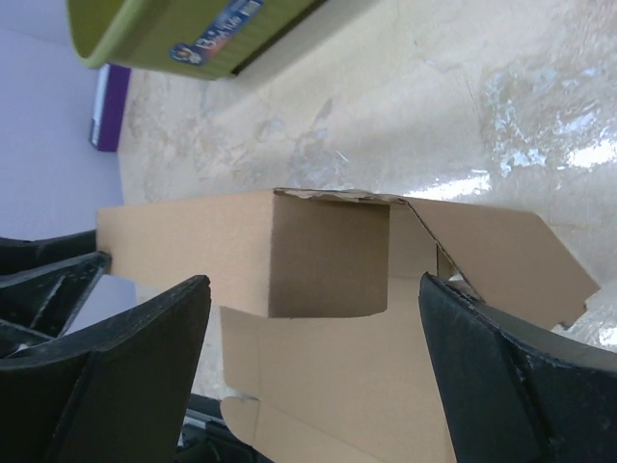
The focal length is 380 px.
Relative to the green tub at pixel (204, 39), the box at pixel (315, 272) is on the right in the image.
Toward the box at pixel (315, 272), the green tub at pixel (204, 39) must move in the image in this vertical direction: down.
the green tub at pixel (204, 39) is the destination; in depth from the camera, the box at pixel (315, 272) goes farther
